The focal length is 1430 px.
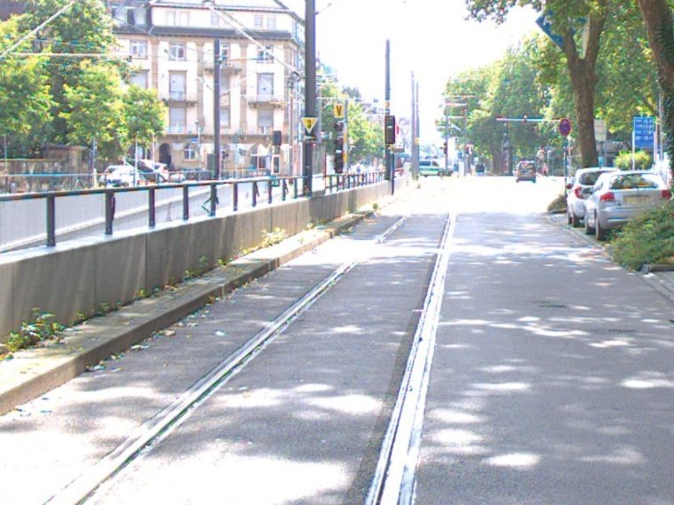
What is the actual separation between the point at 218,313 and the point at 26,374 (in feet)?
17.8

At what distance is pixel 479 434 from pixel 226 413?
5.84 feet

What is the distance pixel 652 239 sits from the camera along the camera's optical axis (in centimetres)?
2303

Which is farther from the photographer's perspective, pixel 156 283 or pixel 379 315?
pixel 156 283

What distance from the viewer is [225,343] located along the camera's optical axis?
12678 millimetres

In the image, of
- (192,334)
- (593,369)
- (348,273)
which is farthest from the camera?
(348,273)

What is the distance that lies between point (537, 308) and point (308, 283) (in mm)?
4425

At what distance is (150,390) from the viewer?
10229mm

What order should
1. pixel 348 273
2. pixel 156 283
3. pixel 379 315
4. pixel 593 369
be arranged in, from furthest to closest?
pixel 348 273, pixel 156 283, pixel 379 315, pixel 593 369

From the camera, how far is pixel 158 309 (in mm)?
14454

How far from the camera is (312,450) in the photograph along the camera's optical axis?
795cm

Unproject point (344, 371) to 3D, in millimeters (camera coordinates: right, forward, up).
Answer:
(68, 10844, -847)

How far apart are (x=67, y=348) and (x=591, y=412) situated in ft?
14.0

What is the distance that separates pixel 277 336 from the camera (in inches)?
531

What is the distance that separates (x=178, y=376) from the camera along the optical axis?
10747 millimetres

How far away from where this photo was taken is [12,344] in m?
11.0

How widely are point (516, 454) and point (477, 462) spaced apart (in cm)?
39

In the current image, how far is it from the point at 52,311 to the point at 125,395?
229 centimetres

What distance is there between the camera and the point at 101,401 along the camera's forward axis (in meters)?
9.72

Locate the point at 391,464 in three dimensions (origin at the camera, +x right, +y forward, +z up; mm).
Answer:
(289, 7565, -1052)

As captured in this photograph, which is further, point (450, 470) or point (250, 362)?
point (250, 362)

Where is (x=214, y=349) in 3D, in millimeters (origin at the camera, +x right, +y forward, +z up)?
(-1022, 12387, -773)

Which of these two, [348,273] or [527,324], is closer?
[527,324]
